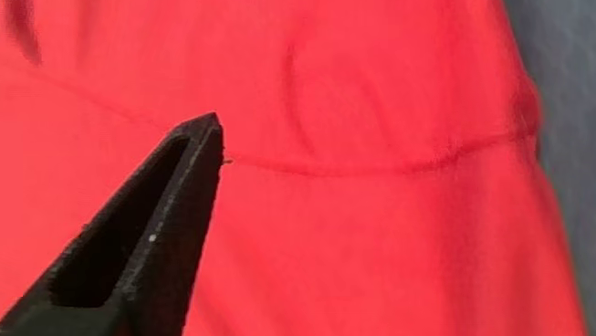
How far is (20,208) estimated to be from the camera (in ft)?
0.830

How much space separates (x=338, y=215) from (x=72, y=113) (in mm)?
106

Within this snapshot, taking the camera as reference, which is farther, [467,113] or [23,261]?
[23,261]

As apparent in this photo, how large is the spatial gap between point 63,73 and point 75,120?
0.056ft

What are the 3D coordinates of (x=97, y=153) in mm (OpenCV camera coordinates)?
(-74, -5, 230)

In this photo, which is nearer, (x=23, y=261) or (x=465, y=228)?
(x=465, y=228)

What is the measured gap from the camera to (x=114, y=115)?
8.72 inches

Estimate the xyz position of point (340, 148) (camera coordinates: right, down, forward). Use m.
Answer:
(0.014, -0.006, 0.186)

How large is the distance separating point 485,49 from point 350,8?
1.67 inches

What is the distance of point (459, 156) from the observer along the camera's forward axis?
168 mm

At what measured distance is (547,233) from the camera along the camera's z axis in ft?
0.529

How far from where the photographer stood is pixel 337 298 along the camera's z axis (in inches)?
7.92

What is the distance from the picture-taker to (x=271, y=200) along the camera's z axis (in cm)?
20.3

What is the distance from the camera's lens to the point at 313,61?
18.4 centimetres

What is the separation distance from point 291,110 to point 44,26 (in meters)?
0.101

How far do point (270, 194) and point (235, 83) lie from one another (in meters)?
0.039

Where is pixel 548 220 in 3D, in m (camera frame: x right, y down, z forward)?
(0.072, 0.015, 0.160)

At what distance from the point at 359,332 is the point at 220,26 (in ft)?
0.366

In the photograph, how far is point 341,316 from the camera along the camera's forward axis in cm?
20.1

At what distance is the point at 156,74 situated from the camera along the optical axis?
0.690 feet
